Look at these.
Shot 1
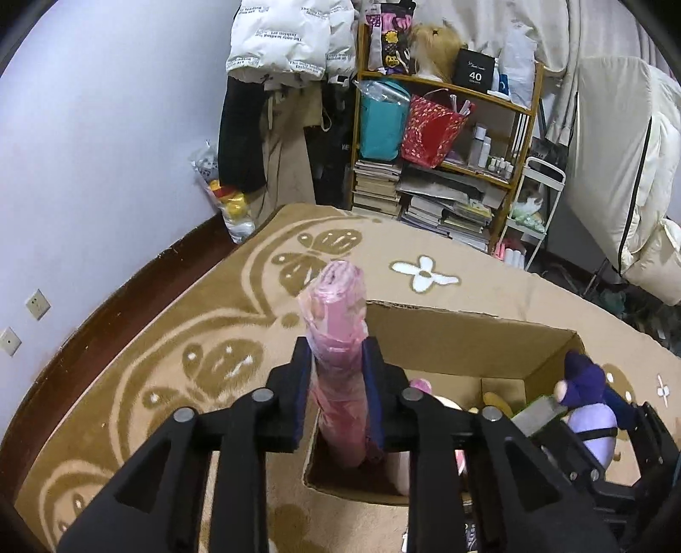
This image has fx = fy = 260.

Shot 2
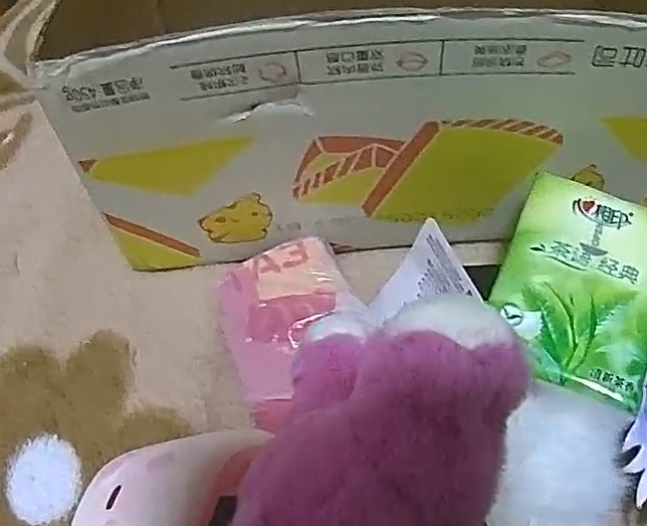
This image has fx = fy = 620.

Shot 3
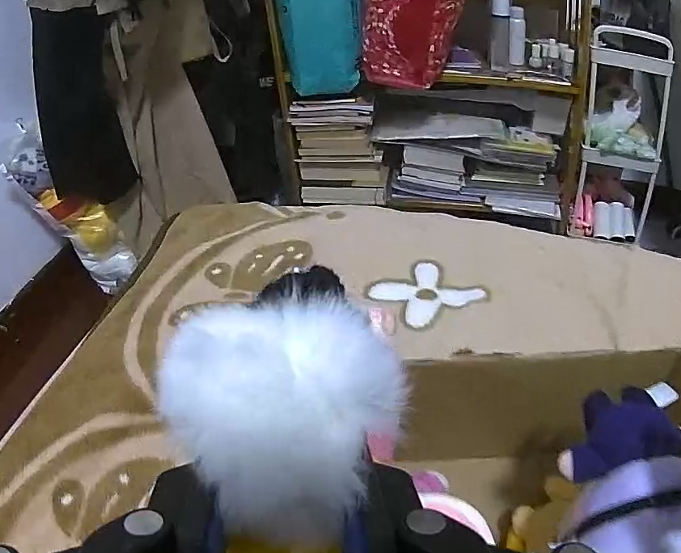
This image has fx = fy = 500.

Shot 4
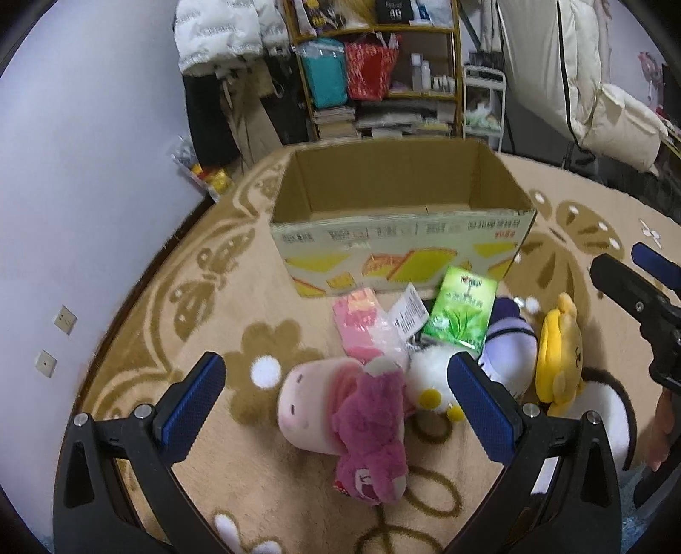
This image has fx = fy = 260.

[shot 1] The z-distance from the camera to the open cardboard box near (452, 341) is 21.9 centimetres.
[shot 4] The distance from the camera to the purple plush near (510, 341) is 18.3 centimetres.
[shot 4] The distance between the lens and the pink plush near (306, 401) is 17.3 centimetres.
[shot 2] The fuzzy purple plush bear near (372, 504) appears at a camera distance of 9.0 centimetres.
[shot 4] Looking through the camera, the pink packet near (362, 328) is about 24.4 centimetres away.
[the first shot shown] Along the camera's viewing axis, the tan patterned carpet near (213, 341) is 30.4 centimetres out.
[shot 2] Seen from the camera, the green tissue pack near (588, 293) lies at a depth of 17.1 centimetres.
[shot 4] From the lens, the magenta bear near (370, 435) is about 13.5 centimetres away.
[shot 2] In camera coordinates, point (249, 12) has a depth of 30.7 centimetres.
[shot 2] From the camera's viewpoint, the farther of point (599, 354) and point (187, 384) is point (187, 384).
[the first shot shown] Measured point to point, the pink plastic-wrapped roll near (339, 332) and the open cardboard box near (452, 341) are 16.0 centimetres apart.
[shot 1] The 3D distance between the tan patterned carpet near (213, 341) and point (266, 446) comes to 28.0 centimetres.
